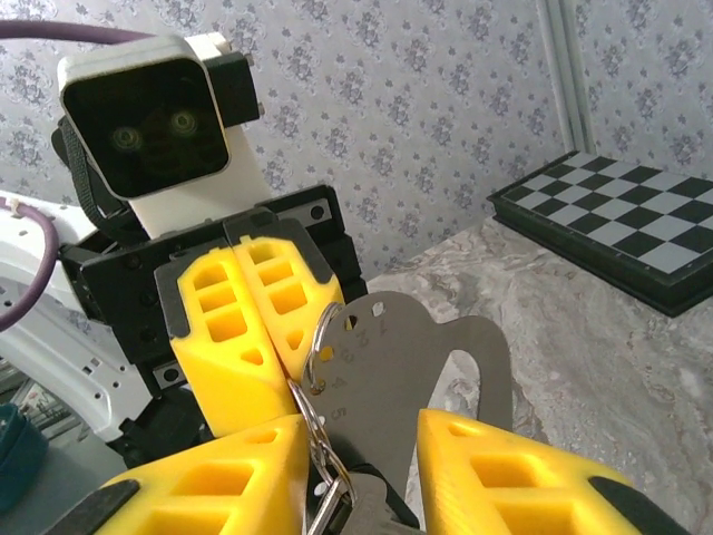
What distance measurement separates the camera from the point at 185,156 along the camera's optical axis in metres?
0.149

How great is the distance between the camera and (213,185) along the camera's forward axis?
6.58 inches

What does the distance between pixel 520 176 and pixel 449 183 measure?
0.148 m

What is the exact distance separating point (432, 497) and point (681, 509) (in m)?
0.354

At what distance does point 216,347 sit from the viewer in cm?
11.5

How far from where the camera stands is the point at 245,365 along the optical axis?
0.110 meters

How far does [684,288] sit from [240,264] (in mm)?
474

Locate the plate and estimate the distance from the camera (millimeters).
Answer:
(428, 351), 120 millimeters

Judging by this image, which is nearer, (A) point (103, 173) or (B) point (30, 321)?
(A) point (103, 173)

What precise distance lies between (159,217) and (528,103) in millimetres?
767

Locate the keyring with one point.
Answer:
[318,336]

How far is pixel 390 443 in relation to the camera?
112 millimetres

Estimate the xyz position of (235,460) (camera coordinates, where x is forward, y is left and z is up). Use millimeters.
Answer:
(71, 20, -32)

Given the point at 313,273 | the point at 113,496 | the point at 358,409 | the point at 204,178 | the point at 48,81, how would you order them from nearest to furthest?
the point at 113,496 → the point at 358,409 → the point at 313,273 → the point at 204,178 → the point at 48,81

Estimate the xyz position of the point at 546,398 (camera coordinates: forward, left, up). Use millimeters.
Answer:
(435, -190, -131)

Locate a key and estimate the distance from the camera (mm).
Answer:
(386,515), 102 mm

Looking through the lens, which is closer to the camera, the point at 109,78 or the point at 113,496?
the point at 113,496

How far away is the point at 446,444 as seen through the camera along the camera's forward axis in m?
0.074

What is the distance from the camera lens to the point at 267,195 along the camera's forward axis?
7.25 inches

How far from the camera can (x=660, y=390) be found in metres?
0.392
